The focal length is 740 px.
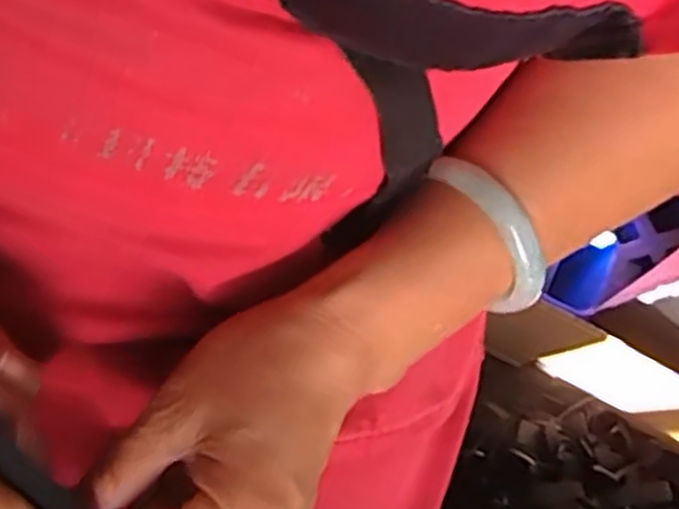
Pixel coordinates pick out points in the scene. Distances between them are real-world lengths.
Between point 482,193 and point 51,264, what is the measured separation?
16.3 cm

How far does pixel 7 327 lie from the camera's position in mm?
280

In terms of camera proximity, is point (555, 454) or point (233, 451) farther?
point (555, 454)

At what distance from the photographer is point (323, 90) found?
235mm

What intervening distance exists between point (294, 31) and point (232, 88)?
0.025m

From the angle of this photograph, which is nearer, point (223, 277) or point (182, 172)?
point (182, 172)

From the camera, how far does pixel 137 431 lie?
0.252m

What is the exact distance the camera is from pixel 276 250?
278 millimetres

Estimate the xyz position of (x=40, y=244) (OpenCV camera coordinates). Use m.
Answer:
(-0.108, -0.004, 0.253)

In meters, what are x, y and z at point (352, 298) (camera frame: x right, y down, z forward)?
(0.003, 0.016, 0.274)

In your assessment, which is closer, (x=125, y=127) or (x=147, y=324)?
(x=125, y=127)

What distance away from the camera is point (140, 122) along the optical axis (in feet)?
0.734

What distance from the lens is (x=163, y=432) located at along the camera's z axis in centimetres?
25.0

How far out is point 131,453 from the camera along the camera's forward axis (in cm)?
25.1

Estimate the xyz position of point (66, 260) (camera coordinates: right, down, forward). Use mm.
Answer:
(-100, 2, 259)

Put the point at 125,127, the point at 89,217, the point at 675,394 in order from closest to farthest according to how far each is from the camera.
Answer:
the point at 125,127
the point at 89,217
the point at 675,394

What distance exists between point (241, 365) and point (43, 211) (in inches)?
3.46

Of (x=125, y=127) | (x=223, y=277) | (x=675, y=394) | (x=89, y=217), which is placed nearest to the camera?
(x=125, y=127)

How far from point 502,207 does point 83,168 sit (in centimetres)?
15.5

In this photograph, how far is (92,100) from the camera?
216mm

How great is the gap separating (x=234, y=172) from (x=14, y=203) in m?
0.077

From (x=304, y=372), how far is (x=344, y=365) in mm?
17

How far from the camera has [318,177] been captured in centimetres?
26.0
